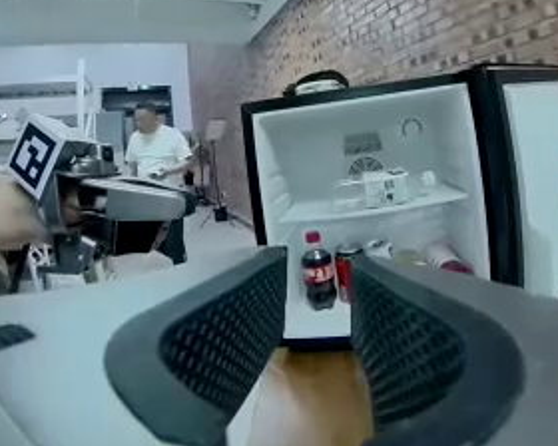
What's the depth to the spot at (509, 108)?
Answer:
Looks like 0.375 m.
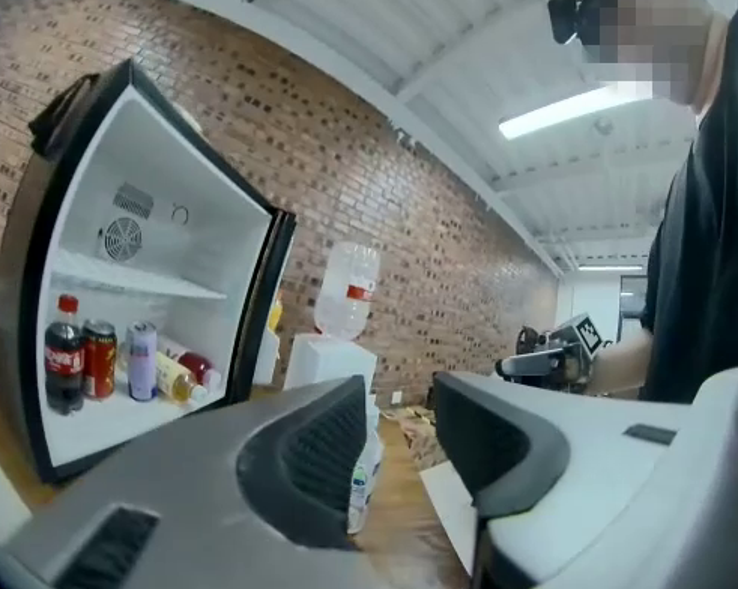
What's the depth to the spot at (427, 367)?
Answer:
Looks like 1.971 m.
